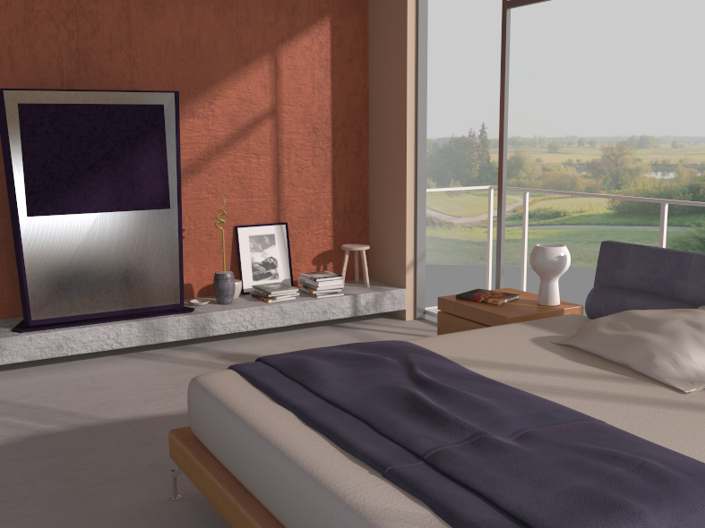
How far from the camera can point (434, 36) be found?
74.0 feet

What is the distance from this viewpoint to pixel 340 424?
8.72 ft

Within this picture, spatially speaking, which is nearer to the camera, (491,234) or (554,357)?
(554,357)

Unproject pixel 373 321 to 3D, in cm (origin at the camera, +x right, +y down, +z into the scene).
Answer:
(17, 48, 659)

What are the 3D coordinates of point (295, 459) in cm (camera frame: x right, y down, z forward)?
(-18, 60, 243)

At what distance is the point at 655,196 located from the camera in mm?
22305

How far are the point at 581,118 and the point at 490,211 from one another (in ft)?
54.5

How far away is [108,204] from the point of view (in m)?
5.39

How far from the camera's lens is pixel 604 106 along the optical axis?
72.6ft

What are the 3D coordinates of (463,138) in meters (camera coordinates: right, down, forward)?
(3.18, -3.61, 22.89)

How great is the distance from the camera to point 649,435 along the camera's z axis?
260 centimetres

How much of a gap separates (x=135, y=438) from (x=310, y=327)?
2.47 meters

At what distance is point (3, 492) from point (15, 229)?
2.18m

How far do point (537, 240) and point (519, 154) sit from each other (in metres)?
2.52

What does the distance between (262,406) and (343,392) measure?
30 centimetres

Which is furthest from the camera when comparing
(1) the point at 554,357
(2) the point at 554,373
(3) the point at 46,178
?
(3) the point at 46,178

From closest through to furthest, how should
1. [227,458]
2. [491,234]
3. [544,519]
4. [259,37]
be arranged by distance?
[544,519] < [227,458] < [259,37] < [491,234]

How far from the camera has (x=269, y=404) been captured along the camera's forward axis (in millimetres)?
2902

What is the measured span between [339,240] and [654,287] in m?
3.30

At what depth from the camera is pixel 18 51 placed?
17.6ft

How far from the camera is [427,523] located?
2.02 meters

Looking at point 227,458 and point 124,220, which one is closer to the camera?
point 227,458

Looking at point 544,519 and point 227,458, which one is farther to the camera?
point 227,458
